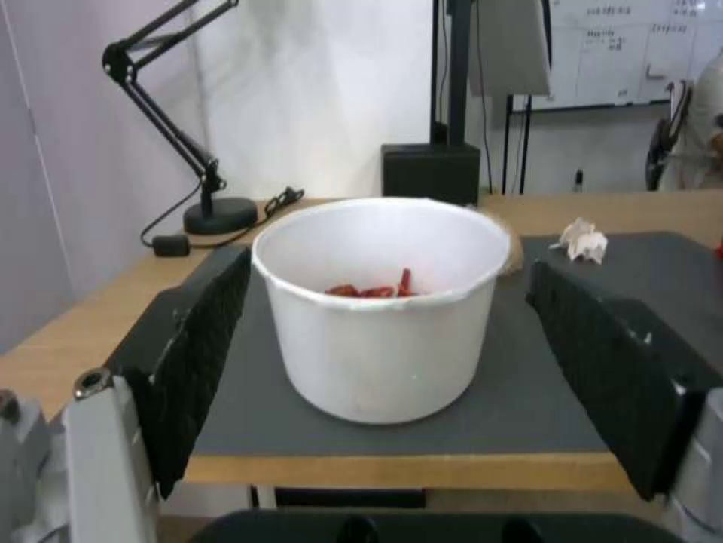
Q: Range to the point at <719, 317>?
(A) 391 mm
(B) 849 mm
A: A
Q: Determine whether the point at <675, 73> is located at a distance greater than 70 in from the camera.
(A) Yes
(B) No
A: A
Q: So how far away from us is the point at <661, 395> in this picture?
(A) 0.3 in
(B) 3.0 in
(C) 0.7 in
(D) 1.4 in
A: B
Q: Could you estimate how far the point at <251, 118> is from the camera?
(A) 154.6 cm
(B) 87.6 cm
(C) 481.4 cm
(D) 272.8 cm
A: B
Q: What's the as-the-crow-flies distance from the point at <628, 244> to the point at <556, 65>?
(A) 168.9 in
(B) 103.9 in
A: B
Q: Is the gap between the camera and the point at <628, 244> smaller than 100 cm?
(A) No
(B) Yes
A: B
